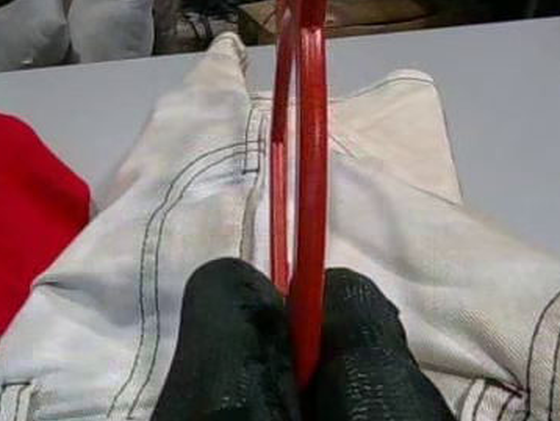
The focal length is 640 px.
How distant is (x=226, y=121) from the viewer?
11.82 inches

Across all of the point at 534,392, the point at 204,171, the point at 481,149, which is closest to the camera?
the point at 534,392

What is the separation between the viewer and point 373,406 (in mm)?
65

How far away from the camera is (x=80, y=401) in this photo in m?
0.186

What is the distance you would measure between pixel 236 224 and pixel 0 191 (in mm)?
144

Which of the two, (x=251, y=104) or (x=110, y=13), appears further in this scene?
(x=110, y=13)

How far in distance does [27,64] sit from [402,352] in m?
1.198

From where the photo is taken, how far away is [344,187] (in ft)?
0.833

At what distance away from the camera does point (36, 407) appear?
18.2cm

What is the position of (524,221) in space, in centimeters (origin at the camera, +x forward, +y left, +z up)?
(34.2, -12.8, -0.6)

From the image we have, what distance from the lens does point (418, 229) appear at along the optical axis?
8.83 inches

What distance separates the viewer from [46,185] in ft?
1.077

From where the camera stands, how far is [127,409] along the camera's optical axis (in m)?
0.185

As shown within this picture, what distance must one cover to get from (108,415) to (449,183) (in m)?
0.240

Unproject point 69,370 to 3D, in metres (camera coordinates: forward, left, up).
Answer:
(0.196, 0.067, -0.051)

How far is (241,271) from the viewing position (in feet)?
0.300

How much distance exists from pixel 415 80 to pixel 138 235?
303 millimetres

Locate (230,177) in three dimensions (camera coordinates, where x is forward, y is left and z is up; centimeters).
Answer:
(26.3, 2.1, 1.3)

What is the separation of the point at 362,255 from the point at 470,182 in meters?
0.181

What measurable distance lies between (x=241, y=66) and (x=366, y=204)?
0.270m

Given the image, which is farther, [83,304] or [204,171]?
[204,171]

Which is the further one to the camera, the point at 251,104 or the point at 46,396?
the point at 251,104

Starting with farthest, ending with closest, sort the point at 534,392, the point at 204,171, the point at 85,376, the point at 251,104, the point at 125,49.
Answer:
the point at 125,49, the point at 251,104, the point at 204,171, the point at 85,376, the point at 534,392
